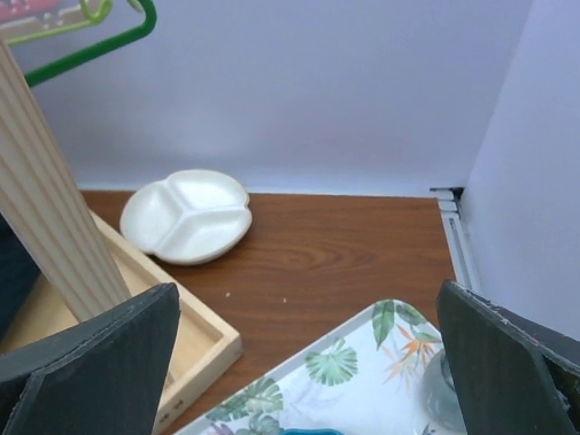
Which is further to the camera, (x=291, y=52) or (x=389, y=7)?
(x=291, y=52)

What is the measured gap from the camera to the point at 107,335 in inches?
3.87

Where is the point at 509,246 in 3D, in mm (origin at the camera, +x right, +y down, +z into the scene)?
(325, 42, 650)

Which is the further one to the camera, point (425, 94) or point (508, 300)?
point (425, 94)

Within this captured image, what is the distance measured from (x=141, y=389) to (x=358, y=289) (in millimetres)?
584

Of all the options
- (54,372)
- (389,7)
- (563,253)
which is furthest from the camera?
(389,7)

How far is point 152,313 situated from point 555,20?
628 mm

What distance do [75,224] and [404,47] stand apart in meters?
0.54

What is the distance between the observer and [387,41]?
2.193 feet

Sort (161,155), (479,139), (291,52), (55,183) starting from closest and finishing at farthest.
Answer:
(55,183) < (291,52) < (479,139) < (161,155)

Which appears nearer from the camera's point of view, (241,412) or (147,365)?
(147,365)

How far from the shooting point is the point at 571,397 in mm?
70

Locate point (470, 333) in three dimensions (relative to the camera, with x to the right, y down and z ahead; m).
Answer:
(0.047, 0.031, 0.115)

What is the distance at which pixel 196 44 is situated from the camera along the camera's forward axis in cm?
69.0

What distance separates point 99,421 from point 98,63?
73.2cm

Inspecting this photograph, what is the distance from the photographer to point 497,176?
707 mm

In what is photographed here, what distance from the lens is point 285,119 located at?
771 millimetres

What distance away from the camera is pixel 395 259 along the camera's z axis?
28.21 inches

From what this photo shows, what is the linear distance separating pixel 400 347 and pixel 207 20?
0.54 m

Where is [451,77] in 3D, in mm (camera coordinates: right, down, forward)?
(252, -218, 698)

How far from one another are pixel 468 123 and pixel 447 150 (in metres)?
0.06

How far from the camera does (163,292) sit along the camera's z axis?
0.14 m

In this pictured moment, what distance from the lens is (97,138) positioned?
2.688ft
